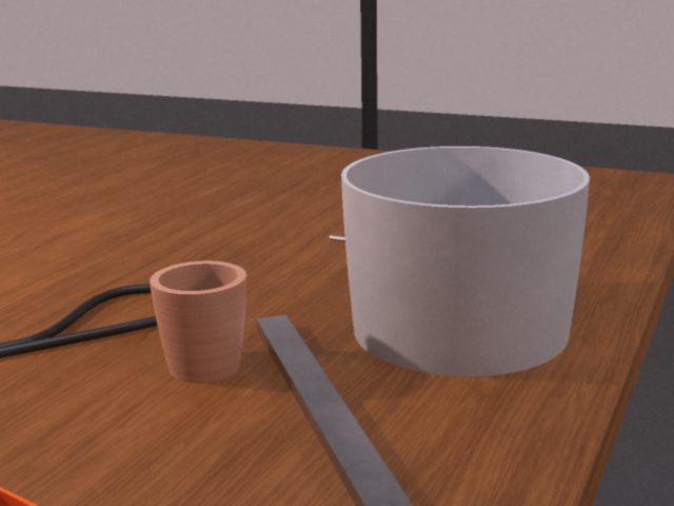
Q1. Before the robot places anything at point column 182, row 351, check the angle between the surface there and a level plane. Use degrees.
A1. Around 82 degrees

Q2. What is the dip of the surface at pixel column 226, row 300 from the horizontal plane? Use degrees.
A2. Around 87 degrees

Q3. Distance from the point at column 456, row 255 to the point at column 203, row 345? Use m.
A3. Around 0.14 m

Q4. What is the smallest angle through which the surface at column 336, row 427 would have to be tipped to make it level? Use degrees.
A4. Around 0 degrees

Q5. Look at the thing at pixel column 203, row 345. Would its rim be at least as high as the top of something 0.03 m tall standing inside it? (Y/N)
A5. Y

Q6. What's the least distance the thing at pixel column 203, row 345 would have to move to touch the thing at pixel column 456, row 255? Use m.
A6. Around 0.06 m

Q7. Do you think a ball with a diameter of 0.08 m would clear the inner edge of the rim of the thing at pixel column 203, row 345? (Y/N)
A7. N

